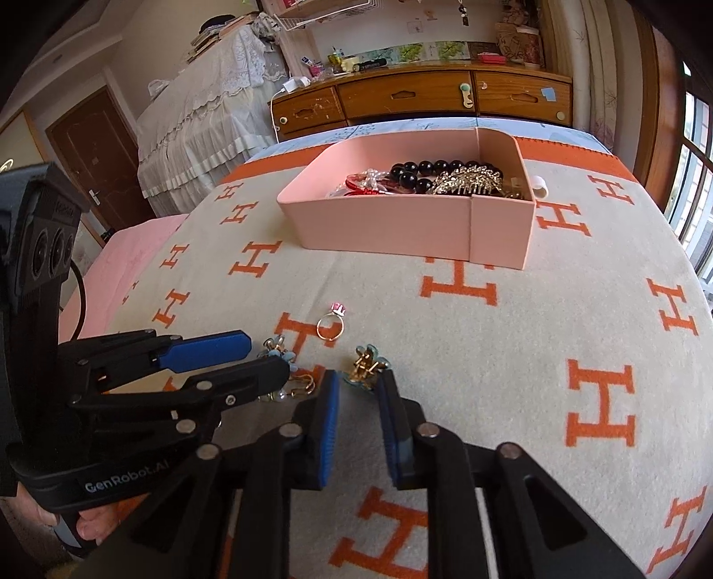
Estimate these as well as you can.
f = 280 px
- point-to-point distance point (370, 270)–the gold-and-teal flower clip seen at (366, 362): 0.071 metres.
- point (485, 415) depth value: 0.107 metres.
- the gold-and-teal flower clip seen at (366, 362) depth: 0.132 metres.
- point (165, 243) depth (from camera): 0.350 metres.
